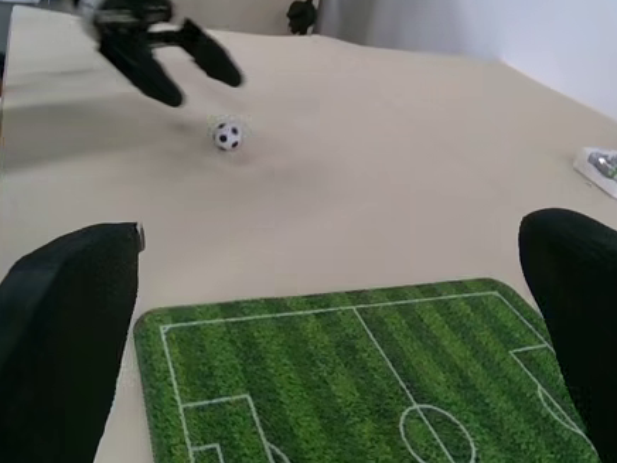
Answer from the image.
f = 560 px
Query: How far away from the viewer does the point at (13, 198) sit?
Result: That's 13.8 inches.
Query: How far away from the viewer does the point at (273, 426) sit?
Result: That's 9.6 inches.
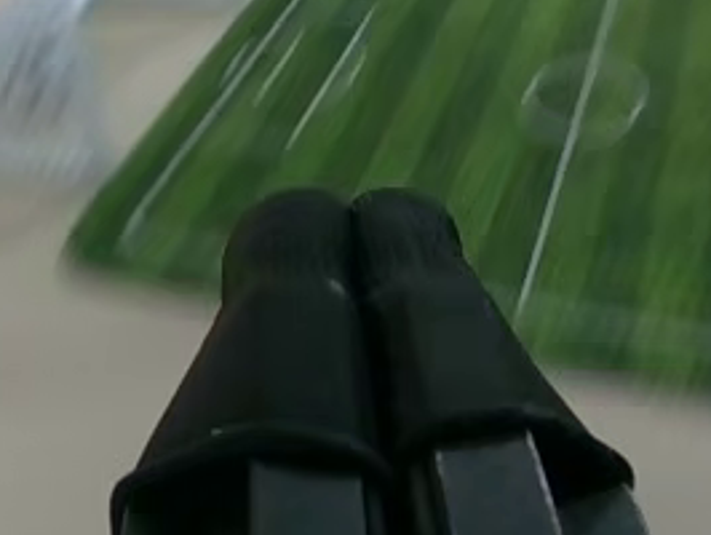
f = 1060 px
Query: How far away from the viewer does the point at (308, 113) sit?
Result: That's 13.0 inches.
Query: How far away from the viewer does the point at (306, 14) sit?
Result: That's 14.9 inches.
